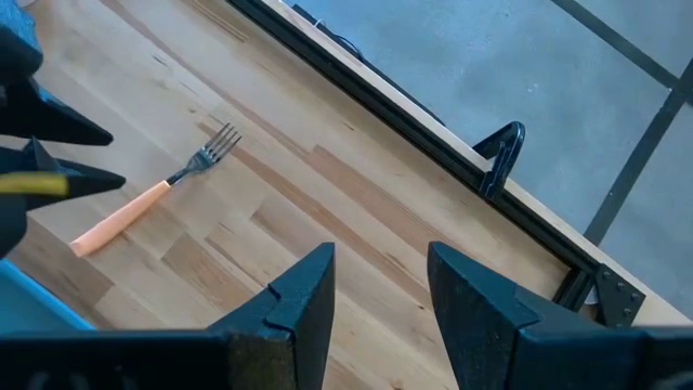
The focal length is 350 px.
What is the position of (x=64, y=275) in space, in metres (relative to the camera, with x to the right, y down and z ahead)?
(-0.295, 0.082, 0.355)

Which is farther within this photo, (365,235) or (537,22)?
(537,22)

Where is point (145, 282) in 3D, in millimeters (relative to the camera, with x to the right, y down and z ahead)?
(-216, 90, 363)

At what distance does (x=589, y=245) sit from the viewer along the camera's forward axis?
41.4 centimetres

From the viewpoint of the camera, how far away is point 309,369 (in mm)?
69

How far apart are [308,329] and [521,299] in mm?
42

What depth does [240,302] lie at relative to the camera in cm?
37.1

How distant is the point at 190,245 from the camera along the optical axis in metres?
0.37

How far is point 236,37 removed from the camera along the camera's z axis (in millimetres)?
418

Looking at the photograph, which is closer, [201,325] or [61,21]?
[201,325]

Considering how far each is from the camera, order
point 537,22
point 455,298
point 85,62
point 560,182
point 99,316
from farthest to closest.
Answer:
point 537,22
point 560,182
point 85,62
point 99,316
point 455,298

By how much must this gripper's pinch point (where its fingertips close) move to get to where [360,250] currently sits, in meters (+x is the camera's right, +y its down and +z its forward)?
(-0.003, 0.043, 0.285)

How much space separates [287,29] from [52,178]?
0.30 m

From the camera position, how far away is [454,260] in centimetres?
9.1

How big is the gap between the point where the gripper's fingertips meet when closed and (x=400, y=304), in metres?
0.30

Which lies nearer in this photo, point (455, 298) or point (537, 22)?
point (455, 298)

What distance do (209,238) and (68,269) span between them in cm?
14.2

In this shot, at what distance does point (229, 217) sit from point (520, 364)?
363mm

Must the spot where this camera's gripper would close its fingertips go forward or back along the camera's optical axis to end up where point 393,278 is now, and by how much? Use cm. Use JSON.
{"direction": "forward", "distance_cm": 28.4}

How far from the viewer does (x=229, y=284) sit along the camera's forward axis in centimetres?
37.2

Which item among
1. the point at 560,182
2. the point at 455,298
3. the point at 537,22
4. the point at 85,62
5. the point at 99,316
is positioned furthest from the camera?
the point at 537,22

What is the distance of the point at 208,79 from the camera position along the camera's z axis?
15.97 inches

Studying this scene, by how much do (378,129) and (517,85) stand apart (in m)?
1.26

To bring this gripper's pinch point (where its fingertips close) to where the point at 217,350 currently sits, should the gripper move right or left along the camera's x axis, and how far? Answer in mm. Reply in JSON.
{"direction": "left", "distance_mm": 24}

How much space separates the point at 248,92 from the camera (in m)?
0.41

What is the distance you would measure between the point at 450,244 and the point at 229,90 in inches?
12.32

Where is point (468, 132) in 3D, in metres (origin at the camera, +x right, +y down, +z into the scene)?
(0.450, -0.245, 1.375)
